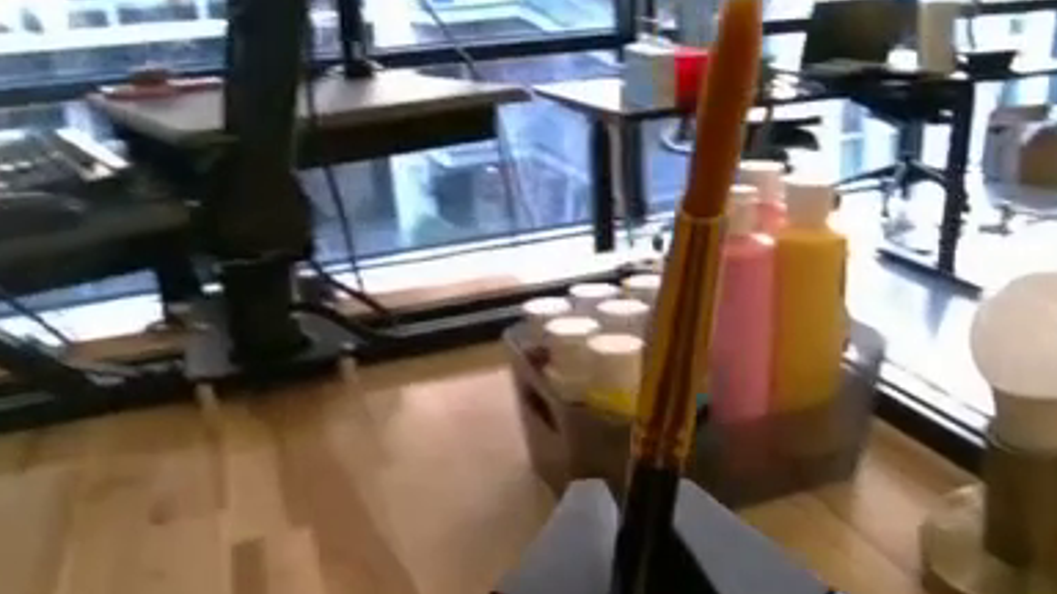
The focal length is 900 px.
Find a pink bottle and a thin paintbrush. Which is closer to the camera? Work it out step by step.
Pink bottle: pixel (741, 364), depth ≈ 48.9 cm
Thin paintbrush: pixel (728, 86), depth ≈ 8.4 cm
Compare the depths: 8.4 < 48.9
Closer to the camera: thin paintbrush
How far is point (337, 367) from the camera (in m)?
0.70
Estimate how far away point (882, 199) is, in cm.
377.0
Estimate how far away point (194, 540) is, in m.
0.50
